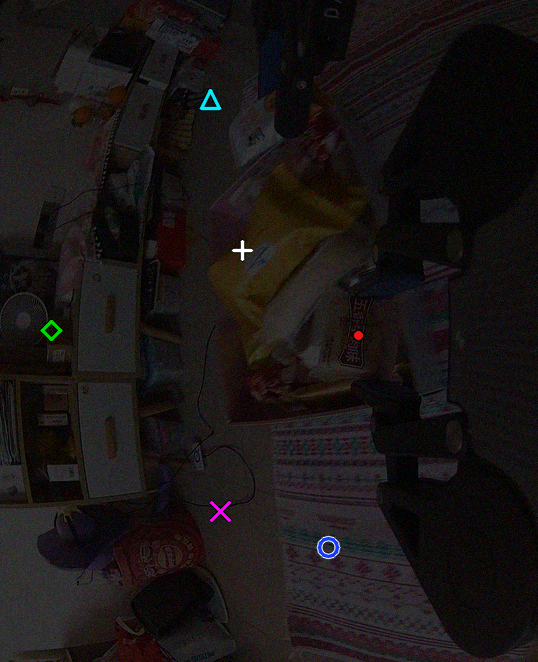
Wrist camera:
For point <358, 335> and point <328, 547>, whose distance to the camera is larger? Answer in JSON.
{"value": "point <328, 547>"}

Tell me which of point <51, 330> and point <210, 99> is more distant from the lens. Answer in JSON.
{"value": "point <210, 99>"}

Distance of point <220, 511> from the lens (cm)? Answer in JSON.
{"value_cm": 93.5}

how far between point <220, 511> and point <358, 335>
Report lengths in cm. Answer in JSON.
{"value_cm": 100.1}

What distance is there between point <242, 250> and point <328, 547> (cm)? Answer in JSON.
{"value_cm": 26.4}

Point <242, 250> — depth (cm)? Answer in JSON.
{"value_cm": 21.4}

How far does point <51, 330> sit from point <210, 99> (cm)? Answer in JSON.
{"value_cm": 131.2}

